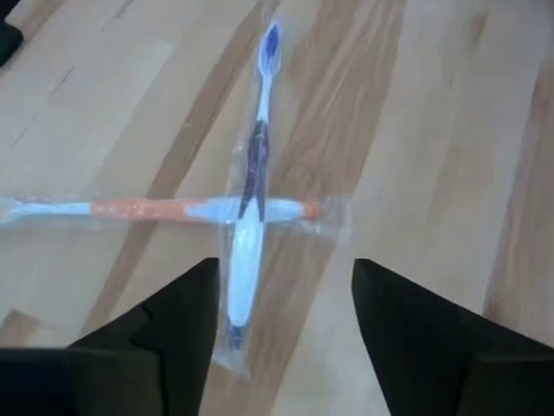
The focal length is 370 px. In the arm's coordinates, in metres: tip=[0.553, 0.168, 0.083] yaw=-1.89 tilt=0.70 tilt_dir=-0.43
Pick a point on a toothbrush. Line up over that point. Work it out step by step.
Toothbrush: pixel (245, 264)
Going straight down, the gripper lands at: (258, 301)
Error right in the picture: about -0.008 m
Error up in the picture: about 0.015 m
Picture right, in the arm's axes = (cos(yaw), sin(yaw)) = (cos(-1.89), sin(-1.89)) = (-0.314, -0.949)
Picture up, in the arm's axes = (-sin(yaw), cos(yaw)) = (0.949, -0.314)
Move = error right * picture right + error up * picture up = -0.008 * (-0.314, -0.949) + 0.015 * (0.949, -0.314) = (0.017, 0.003) m
New position = tip + move = (0.553, 0.168) + (0.017, 0.003) = (0.570, 0.171) m
Length of the move = sqrt(0.017^2 + 0.003^2) = 0.017 m
Lined up before moving (within 0.02 m)? 0.017 < 0.02, so yes
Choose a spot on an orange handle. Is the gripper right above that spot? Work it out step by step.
Orange handle: pixel (137, 208)
Going straight down, the gripper lands at: (258, 301)
Error right in the picture: about -0.064 m
Error up in the picture: about 0.047 m
Picture right, in the arm's axes = (cos(yaw), sin(yaw)) = (cos(-1.89), sin(-1.89)) = (-0.314, -0.949)
Picture up, in the arm's axes = (-sin(yaw), cos(yaw)) = (0.949, -0.314)
Move = error right * picture right + error up * picture up = -0.064 * (-0.314, -0.949) + 0.047 * (0.949, -0.314) = (0.065, 0.046) m
New position = tip + move = (0.553, 0.168) + (0.065, 0.046) = (0.618, 0.214) m
Length of the move = sqrt(0.065^2 + 0.046^2) = 0.080 m
Lined up (within 0.02 m)? 0.080 >= 0.02, so no
